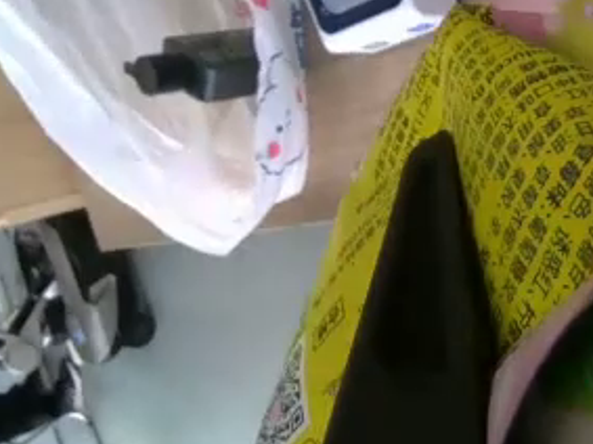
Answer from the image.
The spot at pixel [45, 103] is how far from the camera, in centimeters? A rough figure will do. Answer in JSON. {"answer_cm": 57}
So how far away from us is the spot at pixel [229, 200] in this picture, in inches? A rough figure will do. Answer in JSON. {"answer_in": 25}
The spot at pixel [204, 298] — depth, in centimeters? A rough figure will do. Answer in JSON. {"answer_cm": 225}
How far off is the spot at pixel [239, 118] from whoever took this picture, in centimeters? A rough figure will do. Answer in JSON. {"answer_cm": 66}
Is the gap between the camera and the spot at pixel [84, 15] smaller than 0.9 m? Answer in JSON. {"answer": true}
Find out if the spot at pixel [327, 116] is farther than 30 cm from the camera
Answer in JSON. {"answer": true}
